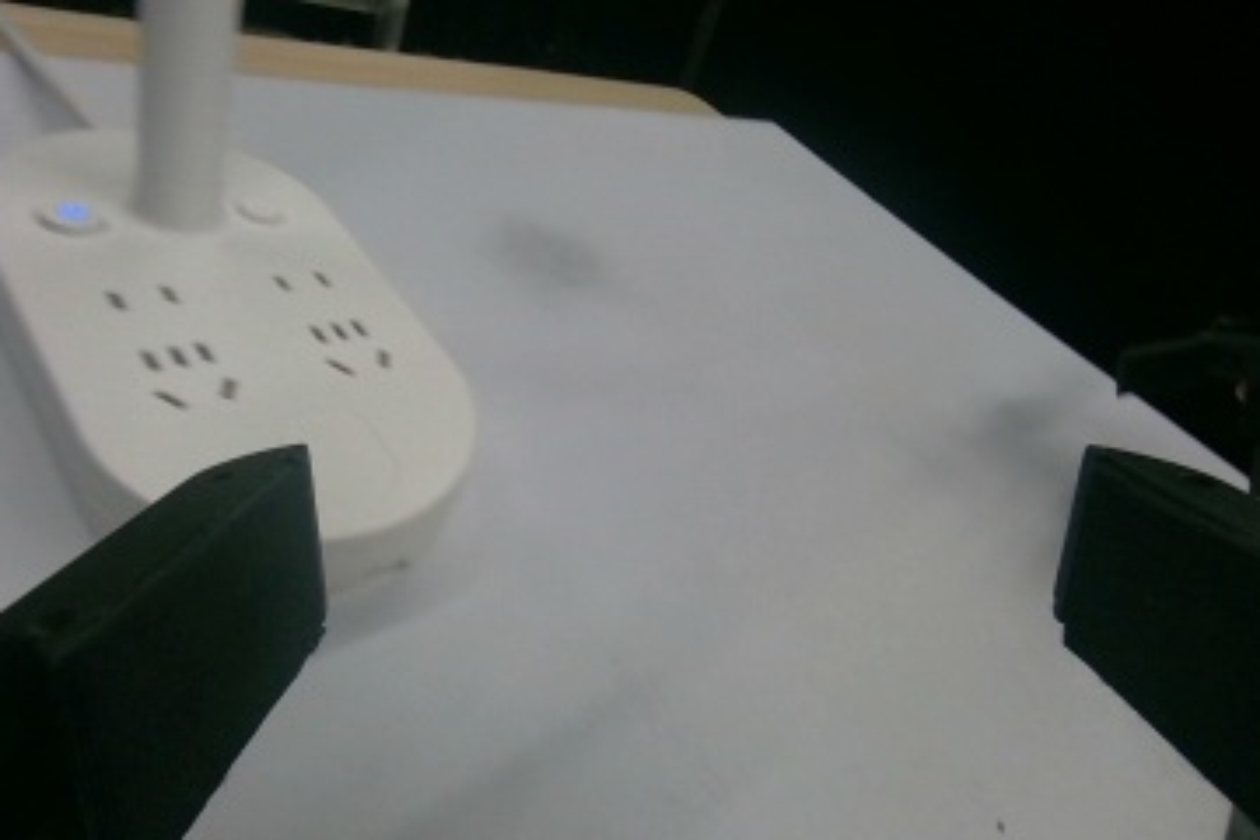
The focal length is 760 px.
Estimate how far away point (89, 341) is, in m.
0.185
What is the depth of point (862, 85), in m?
1.256
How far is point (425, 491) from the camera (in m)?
0.195
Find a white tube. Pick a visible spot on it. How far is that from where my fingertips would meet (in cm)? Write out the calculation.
Where the fingertips would meet: at (684, 470), depth ≈ 11.4 cm
White tube: at (190, 89), depth ≈ 19.8 cm
Ahead = object depth - fingertip depth = 19.8 - 11.4 = 8.4 cm
Right of the fingertips ≈ -12.2 cm
Down from the fingertips ≈ -9.5 cm
Distance = sqrt(ahead^2 + right^2 + down^2) = sqrt(8.4^2 + (-12.2)^2 + (-9.5)^2) = 17.6 cm
